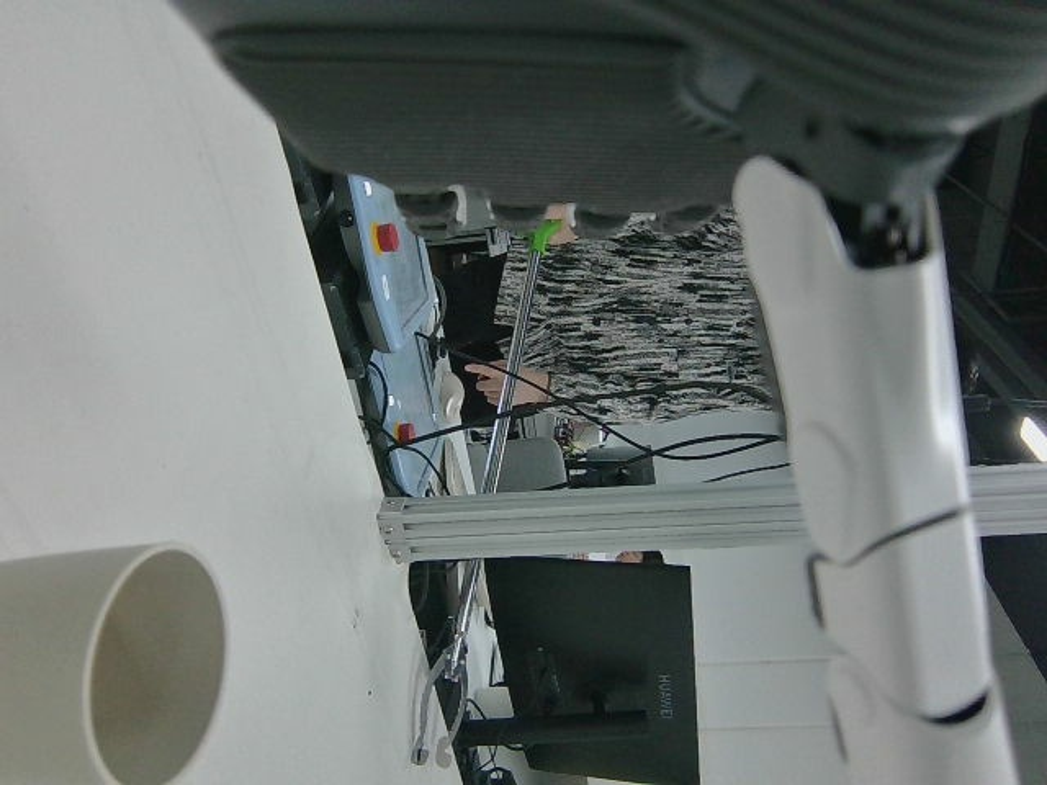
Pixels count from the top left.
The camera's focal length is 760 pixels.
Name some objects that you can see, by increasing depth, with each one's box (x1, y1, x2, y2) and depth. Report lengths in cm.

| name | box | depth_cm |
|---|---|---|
| metal rod | [378, 463, 1047, 561] | 63.9 |
| red emergency stop button | [375, 222, 399, 253] | 71.3 |

